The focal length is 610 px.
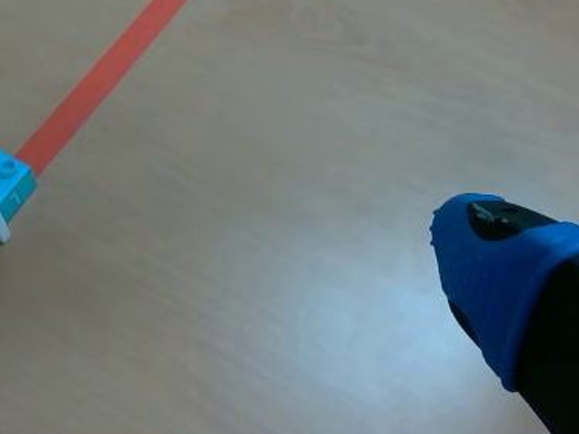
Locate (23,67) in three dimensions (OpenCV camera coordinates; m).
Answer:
(-0.164, -0.093, 0.359)

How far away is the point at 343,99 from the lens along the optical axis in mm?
380

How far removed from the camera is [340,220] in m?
0.340

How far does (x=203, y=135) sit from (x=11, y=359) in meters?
0.160

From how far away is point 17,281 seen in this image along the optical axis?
299 mm

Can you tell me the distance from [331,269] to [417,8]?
0.211m

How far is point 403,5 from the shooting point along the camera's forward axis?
42.5cm

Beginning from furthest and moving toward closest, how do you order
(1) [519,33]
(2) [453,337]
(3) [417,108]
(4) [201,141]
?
1. (1) [519,33]
2. (3) [417,108]
3. (4) [201,141]
4. (2) [453,337]

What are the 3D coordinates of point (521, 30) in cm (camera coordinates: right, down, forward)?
(16.1, -13.1, 42.9)

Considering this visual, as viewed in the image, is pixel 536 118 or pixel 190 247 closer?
pixel 190 247

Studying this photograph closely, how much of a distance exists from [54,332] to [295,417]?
124 mm

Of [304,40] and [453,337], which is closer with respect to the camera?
[453,337]

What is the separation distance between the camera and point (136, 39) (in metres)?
0.380

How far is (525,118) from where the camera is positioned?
1.286 ft

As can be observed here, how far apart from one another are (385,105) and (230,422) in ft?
0.694

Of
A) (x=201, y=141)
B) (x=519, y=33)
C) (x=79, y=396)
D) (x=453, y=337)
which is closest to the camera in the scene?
(x=79, y=396)

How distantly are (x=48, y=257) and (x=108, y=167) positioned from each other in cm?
6.1

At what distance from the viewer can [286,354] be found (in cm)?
30.2

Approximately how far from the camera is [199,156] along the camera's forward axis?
13.65 inches

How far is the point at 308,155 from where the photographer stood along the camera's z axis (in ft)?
1.170

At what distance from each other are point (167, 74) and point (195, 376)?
18.6 centimetres

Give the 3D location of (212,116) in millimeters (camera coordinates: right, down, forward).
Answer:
(-47, -60, 361)

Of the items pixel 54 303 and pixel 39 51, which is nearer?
pixel 54 303
